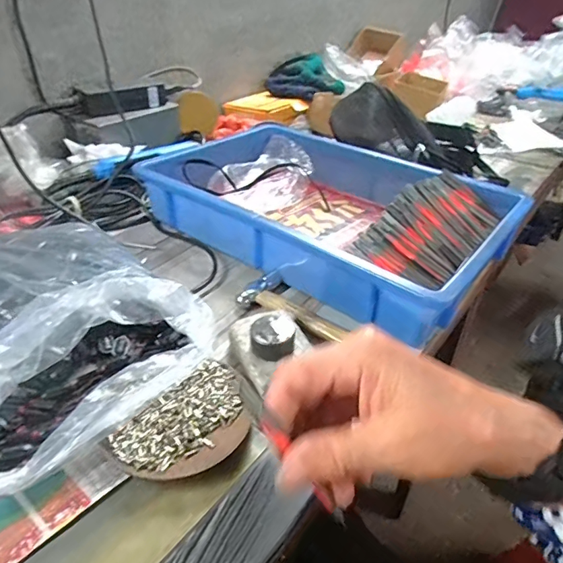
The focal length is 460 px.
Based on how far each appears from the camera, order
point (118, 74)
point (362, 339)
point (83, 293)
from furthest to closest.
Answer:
point (118, 74), point (83, 293), point (362, 339)

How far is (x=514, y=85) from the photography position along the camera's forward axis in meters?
1.393

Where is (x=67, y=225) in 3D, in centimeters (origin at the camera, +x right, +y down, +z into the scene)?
(-24.4, -6.3, 52.3)

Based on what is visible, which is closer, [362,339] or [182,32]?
[362,339]

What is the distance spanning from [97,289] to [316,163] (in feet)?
1.625

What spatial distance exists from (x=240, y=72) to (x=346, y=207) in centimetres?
49.1

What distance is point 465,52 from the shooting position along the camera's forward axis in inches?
50.77

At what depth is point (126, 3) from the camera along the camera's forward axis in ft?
2.350

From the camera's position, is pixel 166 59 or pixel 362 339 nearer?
pixel 362 339

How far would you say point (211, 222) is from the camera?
54.9 centimetres

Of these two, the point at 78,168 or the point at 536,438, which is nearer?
the point at 536,438

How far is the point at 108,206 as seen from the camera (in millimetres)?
627

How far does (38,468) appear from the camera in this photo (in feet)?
1.009

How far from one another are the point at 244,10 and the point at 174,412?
87.2 centimetres

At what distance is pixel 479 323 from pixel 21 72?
139.6 centimetres

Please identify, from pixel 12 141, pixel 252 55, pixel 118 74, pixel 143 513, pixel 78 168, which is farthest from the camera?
pixel 252 55

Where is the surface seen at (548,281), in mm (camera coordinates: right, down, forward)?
(978, 1, 1683)

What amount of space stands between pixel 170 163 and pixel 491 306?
4.731 feet

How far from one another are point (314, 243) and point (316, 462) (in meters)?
0.275

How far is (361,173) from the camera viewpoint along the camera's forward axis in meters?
0.734

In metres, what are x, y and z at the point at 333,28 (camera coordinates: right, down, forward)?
(0.134, -0.650, 1.180)

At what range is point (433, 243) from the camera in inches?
19.55

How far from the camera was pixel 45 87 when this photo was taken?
2.162 feet
